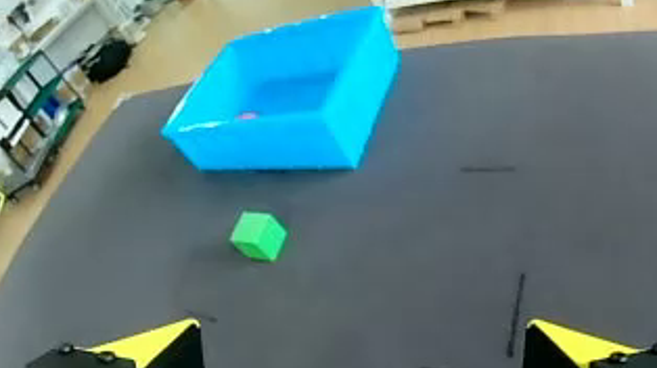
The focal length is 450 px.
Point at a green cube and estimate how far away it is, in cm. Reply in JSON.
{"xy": [256, 237], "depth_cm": 35.3}
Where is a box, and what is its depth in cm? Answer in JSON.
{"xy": [293, 126], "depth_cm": 37.1}
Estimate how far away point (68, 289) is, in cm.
45.7
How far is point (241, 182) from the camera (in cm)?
45.8
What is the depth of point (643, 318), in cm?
22.2
